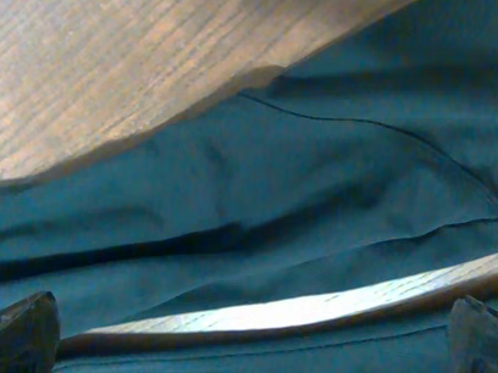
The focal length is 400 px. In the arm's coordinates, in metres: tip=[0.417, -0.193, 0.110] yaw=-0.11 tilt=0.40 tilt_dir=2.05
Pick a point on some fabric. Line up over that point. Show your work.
Fabric: pixel (444, 139)
Spot straight below the gripper: (304, 225)
Offset right in the picture ≈ 0.066 m
Offset up in the picture ≈ 0.047 m
Picture right, in the arm's axes = (cos(yaw), sin(yaw)) = (cos(-0.11), sin(-0.11)) = (0.994, -0.110)
Picture up, in the arm's axes = (-sin(yaw), cos(yaw)) = (0.110, 0.994)
Move = offset right × picture right + offset up × picture up = 0.066 × (0.994, -0.110) + 0.047 × (0.110, 0.994) = (0.071, 0.039) m
Goal = tip + move = (0.417, -0.193) + (0.071, 0.039) = (0.488, -0.154) m
Length of the move = √(0.071² + 0.039²) = 0.081 m
Lined up before moving (within 0.02 m)? 0.081 ≥ 0.02, so no
